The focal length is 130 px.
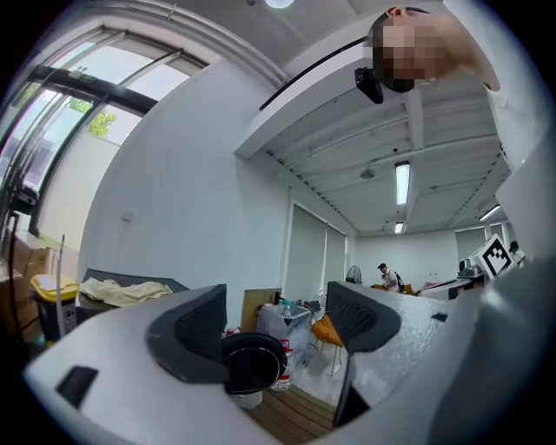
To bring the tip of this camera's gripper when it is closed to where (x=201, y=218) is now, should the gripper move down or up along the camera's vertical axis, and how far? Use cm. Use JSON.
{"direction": "up", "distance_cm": 7.8}

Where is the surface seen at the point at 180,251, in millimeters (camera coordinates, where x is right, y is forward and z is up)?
(-951, 1050, -290)

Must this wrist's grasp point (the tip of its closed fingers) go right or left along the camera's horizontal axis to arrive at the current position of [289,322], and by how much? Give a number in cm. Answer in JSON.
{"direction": "right", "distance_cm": 8.3}

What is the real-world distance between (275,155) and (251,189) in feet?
2.409

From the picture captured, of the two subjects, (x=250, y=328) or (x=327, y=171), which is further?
(x=327, y=171)

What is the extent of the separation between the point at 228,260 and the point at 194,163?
3.749 ft

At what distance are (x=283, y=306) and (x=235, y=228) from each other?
1261mm

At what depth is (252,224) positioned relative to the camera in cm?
170.6

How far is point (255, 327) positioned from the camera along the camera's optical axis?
4.711 ft

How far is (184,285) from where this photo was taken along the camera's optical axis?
3.335ft

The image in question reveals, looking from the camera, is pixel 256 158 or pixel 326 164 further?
pixel 326 164

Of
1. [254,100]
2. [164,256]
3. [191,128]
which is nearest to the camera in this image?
[164,256]

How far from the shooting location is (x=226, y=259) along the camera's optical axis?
1.377m

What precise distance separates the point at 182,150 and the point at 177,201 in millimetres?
576

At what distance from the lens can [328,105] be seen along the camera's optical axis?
3.617ft

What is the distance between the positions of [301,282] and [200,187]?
2.539 metres

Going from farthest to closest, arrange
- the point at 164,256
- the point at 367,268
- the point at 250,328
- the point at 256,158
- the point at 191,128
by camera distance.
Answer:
the point at 367,268 > the point at 256,158 > the point at 250,328 > the point at 191,128 > the point at 164,256

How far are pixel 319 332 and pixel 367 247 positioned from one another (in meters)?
4.938

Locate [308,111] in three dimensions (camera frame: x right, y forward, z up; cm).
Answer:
(25.6, 99.5, 101.0)

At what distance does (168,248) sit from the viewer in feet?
3.195

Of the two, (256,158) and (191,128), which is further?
(256,158)

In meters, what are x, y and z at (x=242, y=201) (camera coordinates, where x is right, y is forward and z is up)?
(-0.489, 1.638, 0.254)

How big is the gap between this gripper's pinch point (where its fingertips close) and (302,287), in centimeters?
292.3

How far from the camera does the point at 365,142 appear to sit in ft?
4.726

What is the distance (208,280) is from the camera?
3.909ft

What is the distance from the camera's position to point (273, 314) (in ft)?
4.357

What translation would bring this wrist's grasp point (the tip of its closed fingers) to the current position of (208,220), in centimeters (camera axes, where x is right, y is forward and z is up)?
(-77.6, 119.0, 6.0)
